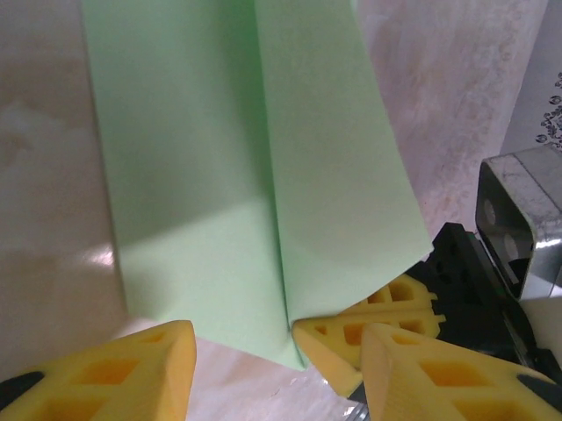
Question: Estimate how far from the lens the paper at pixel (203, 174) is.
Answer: That's 10.0 cm.

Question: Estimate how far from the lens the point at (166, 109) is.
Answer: That's 8.5 cm.

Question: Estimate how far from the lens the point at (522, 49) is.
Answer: That's 42.6 cm.

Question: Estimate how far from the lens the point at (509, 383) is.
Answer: That's 6.1 cm.

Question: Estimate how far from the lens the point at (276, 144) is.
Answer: That's 11.9 cm.

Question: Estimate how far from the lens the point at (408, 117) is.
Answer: That's 20.7 cm.

